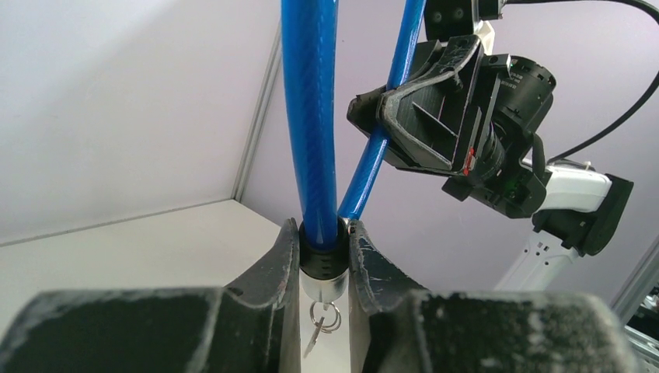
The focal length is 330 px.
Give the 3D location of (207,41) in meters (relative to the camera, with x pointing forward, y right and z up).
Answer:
(0.781, -0.292, 0.344)

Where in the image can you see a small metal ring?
(327, 317)

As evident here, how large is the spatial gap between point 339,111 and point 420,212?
1.187ft

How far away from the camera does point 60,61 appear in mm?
553

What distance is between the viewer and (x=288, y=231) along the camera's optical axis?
0.12 meters

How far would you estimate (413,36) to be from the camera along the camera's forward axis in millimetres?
197

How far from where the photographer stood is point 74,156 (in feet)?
2.07

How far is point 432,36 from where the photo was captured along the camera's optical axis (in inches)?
11.27

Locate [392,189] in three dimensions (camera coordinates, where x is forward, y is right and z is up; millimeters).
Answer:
(910, 166, -4)

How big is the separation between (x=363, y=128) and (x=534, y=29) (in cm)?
76.5

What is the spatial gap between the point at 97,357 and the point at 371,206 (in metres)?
0.92

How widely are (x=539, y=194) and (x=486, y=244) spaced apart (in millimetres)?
533

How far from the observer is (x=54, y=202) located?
2.087 feet

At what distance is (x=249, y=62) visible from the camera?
0.93 meters

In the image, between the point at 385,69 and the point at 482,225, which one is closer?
the point at 482,225

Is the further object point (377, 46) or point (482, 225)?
point (377, 46)

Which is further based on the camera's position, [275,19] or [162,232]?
[275,19]

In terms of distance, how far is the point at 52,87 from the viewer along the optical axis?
55.8cm
